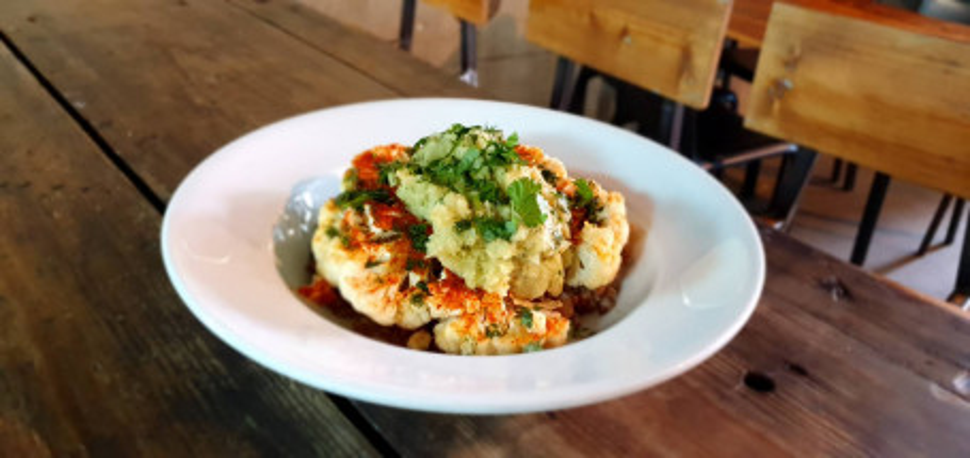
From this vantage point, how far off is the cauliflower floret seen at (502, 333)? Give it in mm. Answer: Maybe 416 mm.
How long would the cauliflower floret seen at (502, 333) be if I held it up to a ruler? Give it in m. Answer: Somewhere around 0.058 m.
